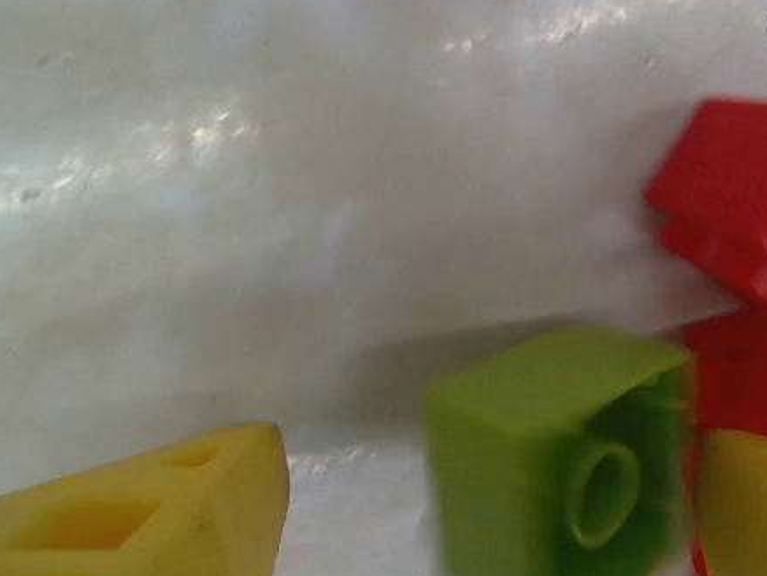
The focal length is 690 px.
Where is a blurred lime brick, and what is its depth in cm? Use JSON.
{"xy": [550, 487], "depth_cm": 8.3}
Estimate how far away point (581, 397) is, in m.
0.086
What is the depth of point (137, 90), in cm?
9.1
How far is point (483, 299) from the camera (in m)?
0.107
